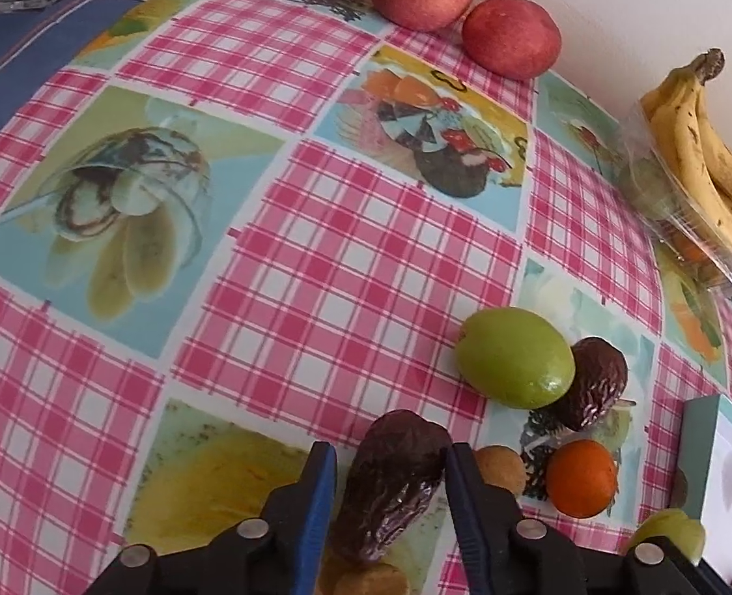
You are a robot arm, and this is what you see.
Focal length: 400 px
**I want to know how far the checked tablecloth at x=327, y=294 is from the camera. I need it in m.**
About 0.156 metres.

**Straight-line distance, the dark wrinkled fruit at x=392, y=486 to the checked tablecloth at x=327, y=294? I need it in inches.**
~3.0 inches

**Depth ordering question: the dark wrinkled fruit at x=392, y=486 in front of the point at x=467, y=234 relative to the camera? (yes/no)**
yes

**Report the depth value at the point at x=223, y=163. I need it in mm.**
The point at x=223, y=163 sits about 164 millimetres away.

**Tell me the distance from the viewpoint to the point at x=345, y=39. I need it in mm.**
I'd estimate 221 millimetres.

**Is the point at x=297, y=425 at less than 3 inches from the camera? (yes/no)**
no

